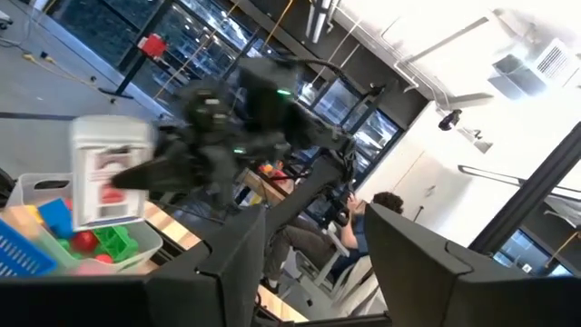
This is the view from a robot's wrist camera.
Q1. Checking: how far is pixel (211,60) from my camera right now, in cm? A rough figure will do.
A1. 457

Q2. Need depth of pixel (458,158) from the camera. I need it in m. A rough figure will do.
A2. 4.30

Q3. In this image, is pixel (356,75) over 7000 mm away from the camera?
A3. No.

